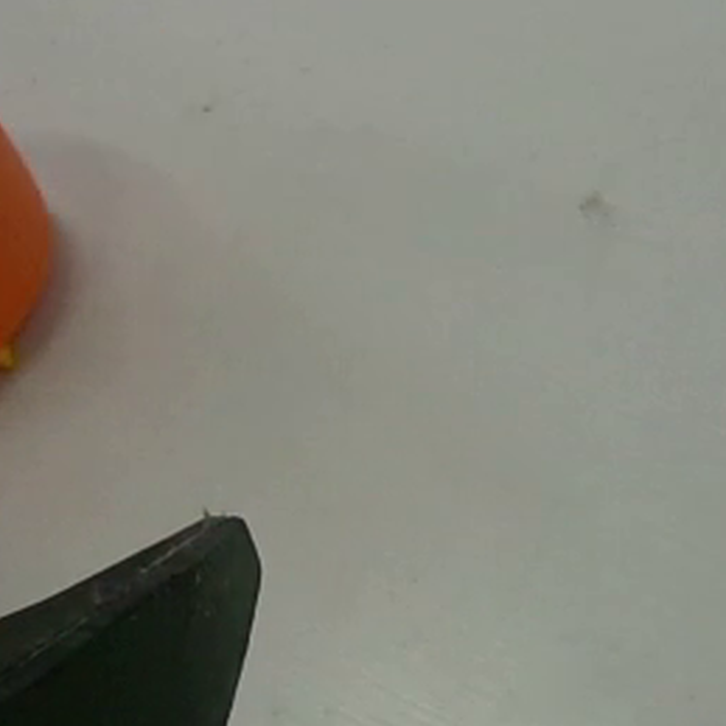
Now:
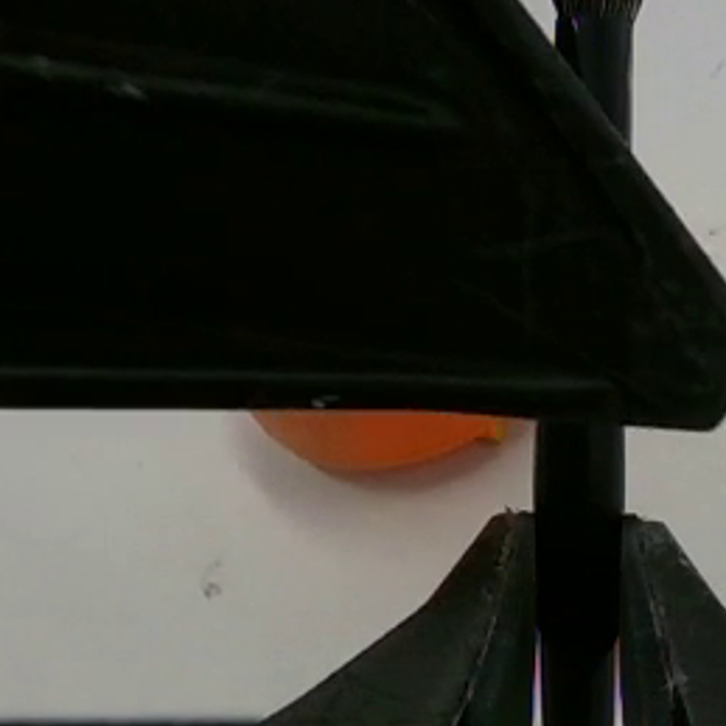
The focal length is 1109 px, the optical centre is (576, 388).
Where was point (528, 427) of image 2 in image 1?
[47, 346]
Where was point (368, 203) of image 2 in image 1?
out of view
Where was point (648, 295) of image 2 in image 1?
moved
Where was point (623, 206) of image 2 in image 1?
moved
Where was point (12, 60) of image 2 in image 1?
out of view
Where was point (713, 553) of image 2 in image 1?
[252, 420]
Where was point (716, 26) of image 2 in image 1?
out of view
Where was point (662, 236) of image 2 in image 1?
moved
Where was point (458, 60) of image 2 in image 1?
out of view
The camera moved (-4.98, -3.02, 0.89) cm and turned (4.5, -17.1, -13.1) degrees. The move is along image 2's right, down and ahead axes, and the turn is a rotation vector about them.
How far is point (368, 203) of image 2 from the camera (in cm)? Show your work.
Same point in image 1: out of view, so can't triangulate
Depth ≈ 9.2 cm
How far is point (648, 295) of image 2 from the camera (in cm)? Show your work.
Same point in image 1: it moved, so can't triangulate
Depth ≈ 9.9 cm
